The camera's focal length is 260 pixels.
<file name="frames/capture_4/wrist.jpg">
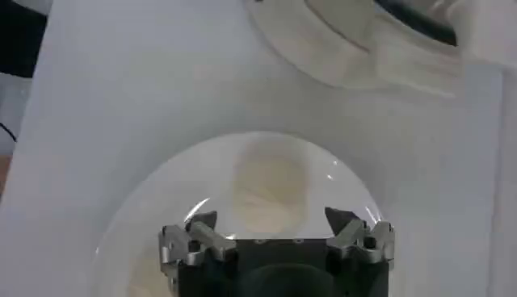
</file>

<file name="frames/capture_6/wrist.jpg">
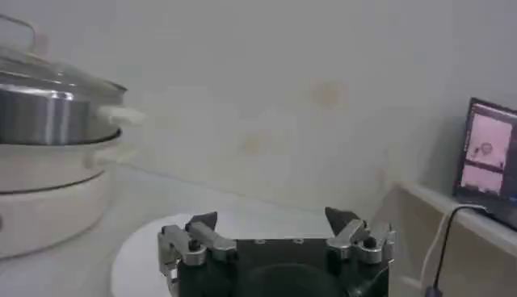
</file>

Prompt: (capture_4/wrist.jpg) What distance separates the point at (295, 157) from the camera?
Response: 10.9 inches or so.

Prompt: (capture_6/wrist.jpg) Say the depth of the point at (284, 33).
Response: Roughly 24.6 inches from the viewpoint.

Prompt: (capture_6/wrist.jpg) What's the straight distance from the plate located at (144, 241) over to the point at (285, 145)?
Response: About 16.2 inches apart.

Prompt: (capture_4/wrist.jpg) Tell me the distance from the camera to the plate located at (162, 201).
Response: Maybe 9.6 inches.

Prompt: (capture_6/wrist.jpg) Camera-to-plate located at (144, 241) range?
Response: Estimated at 15.1 inches.

